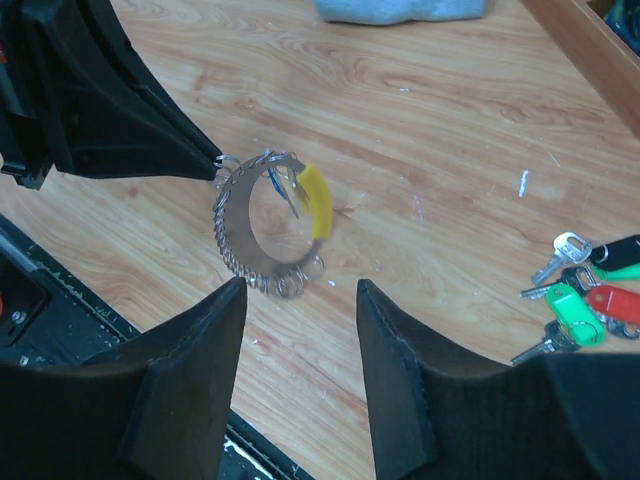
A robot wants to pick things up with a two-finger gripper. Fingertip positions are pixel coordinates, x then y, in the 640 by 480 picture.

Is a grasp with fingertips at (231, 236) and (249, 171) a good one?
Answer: No

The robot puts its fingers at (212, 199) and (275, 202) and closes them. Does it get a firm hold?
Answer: Yes

